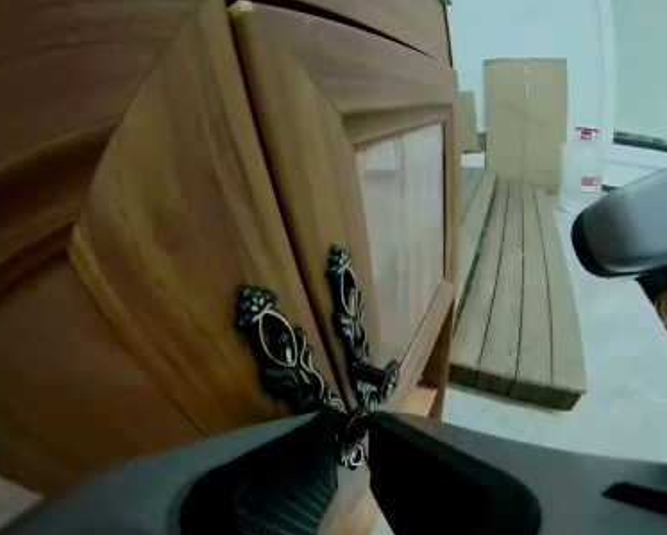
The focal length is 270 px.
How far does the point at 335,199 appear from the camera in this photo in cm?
9.7

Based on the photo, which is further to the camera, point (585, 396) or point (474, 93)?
point (474, 93)

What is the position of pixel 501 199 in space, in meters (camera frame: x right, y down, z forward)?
(0.986, -0.413, 1.405)

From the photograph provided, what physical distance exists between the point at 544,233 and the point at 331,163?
1307mm

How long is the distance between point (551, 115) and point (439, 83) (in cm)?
211.7

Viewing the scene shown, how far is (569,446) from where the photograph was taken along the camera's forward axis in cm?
39.3

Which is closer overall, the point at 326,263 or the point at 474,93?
the point at 326,263

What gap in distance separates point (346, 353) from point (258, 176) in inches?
3.30

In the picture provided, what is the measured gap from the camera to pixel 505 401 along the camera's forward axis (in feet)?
1.751

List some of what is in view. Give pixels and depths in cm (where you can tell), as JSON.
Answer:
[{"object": "ornate handle", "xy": [281, 351], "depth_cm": 9.6}, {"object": "cabinet door", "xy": [167, 247]}]

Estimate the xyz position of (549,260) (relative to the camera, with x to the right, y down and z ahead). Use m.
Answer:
(0.800, -0.035, 0.828)

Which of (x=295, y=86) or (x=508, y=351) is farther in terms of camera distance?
(x=508, y=351)

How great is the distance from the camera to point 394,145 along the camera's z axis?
0.147m

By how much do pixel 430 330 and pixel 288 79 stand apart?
254mm

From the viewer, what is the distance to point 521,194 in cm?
143.9

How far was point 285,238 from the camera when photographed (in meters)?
0.083

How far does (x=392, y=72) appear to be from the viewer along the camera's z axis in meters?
0.121

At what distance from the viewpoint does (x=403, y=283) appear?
19.2 cm
